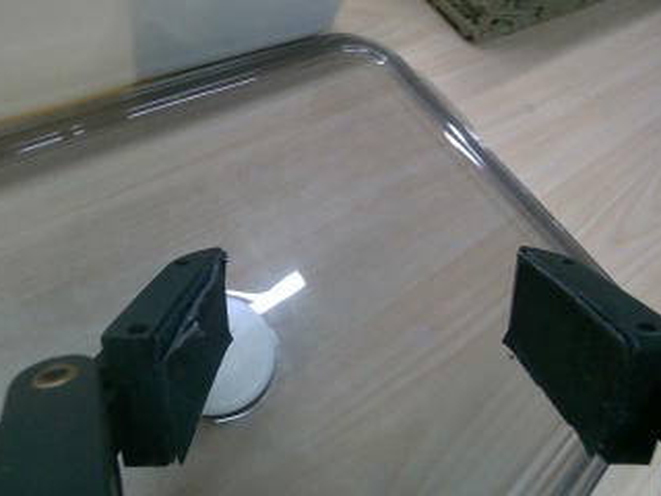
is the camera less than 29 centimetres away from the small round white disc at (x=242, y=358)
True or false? True.
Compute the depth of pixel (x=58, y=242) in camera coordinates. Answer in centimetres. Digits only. 13.8
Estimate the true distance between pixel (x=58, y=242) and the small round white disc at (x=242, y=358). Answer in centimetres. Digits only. 6.8
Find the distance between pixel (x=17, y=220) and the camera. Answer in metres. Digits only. 0.138
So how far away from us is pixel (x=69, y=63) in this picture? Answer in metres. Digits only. 0.145
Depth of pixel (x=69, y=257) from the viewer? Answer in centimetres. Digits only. 13.7
